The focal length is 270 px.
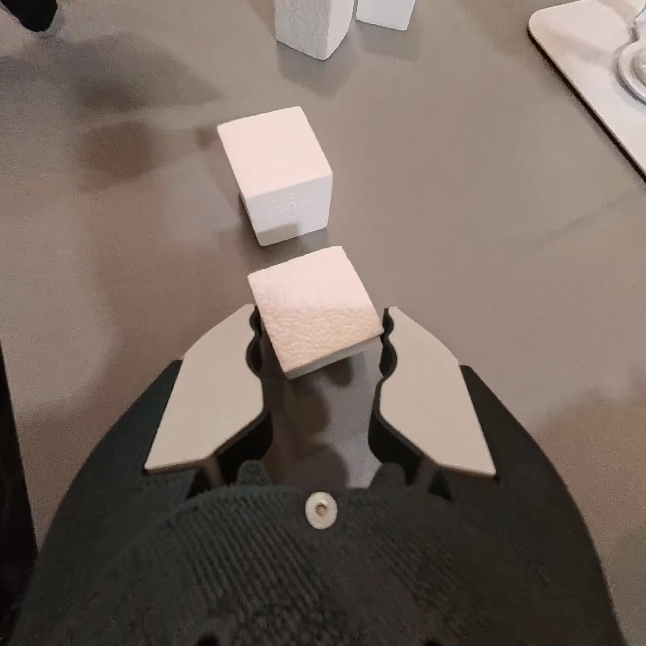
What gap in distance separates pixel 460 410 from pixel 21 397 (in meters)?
0.217

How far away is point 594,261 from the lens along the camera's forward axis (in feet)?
0.648

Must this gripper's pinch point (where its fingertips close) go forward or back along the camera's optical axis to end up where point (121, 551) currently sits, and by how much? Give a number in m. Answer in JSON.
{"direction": "back", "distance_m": 0.098}

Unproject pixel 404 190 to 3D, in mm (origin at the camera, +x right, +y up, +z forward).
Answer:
(61, 98, 202)

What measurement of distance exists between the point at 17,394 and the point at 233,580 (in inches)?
7.38

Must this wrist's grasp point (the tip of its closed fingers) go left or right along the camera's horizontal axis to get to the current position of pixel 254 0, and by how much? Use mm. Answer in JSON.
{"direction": "left", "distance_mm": 61}

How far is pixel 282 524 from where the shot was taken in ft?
0.159

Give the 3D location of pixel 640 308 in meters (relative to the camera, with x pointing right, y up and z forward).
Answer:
(0.223, 0.011, 0.190)

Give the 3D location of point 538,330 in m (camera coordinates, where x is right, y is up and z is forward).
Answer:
(0.144, -0.005, 0.181)

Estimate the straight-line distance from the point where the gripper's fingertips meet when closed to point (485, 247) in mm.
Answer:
135

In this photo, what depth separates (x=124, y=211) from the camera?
0.596ft

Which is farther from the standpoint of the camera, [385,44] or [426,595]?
[385,44]

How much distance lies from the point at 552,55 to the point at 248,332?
1.212 ft

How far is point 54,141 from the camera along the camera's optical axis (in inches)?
7.54

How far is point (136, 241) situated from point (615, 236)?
0.344m

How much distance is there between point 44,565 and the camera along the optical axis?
4.6 centimetres

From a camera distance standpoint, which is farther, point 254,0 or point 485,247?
point 254,0

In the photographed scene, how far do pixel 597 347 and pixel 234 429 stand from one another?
0.768ft

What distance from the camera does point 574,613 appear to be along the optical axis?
0.139ft

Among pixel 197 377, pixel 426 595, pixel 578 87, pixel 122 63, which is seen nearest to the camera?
pixel 426 595

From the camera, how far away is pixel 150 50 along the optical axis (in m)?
0.219

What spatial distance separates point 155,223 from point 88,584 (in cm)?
19.0

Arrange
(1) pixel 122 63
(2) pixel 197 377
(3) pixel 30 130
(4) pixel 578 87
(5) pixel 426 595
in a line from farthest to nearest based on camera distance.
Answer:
(4) pixel 578 87, (1) pixel 122 63, (3) pixel 30 130, (2) pixel 197 377, (5) pixel 426 595

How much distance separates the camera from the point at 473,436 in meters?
0.069

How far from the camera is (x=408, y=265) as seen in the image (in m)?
0.187

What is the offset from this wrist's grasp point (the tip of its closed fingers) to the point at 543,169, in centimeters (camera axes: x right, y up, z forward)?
(17.6, 11.6, 7.1)

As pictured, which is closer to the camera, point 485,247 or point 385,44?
point 485,247
